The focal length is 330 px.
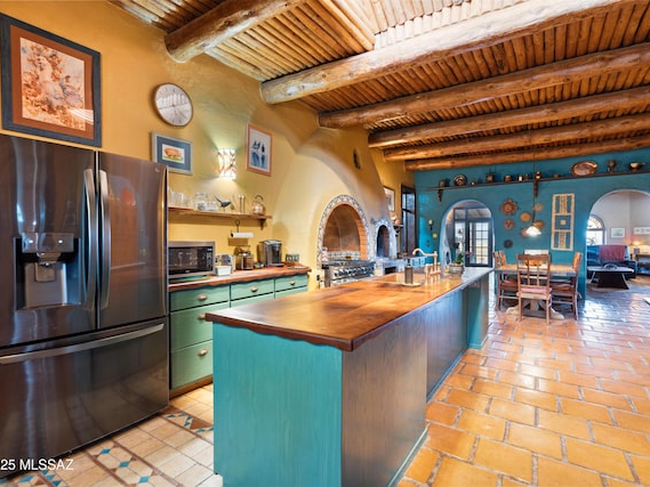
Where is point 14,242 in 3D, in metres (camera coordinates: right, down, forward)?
(-1.72, -0.01, 1.90)

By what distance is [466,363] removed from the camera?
337 centimetres

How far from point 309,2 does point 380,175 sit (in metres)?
4.98

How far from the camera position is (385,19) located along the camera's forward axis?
3275mm

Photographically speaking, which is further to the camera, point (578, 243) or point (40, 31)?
point (578, 243)

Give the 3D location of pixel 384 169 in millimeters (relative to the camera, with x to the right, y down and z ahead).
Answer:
(1424, -1759, 7725)

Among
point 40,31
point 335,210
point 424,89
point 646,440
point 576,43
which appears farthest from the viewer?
point 335,210

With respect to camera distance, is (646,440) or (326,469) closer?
(326,469)

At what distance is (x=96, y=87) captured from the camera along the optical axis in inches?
109

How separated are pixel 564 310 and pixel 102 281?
6.93 m

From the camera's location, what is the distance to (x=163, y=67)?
327 cm

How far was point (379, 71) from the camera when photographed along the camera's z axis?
135 inches

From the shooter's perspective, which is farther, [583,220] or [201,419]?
[583,220]

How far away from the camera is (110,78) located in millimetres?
2871

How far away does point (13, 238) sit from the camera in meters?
1.89

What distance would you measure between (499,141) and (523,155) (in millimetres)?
1320

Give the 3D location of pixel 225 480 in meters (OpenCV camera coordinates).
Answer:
(-0.50, 1.21, 1.70)

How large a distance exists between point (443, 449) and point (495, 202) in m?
7.29

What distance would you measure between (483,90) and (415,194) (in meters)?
5.01

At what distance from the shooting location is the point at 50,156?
2.00 m

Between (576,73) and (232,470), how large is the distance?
4.82 metres

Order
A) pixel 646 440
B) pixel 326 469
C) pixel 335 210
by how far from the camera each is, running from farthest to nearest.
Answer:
pixel 335 210, pixel 646 440, pixel 326 469

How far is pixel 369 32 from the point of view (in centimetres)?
334
